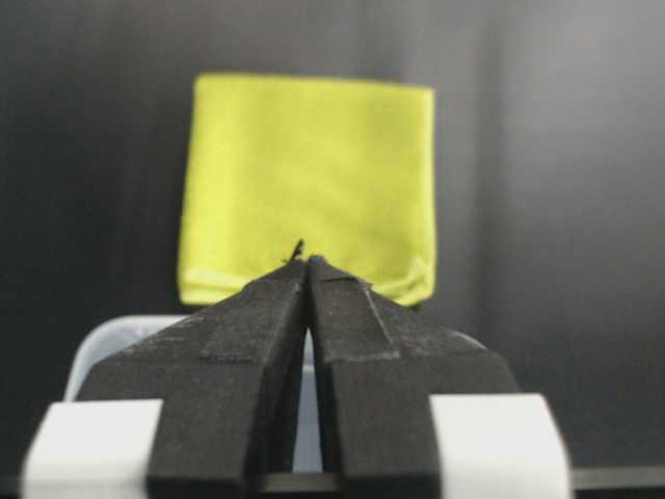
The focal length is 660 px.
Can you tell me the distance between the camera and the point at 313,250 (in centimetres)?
38.4

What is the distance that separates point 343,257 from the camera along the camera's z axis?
1.262 ft

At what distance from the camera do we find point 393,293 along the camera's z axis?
381 mm
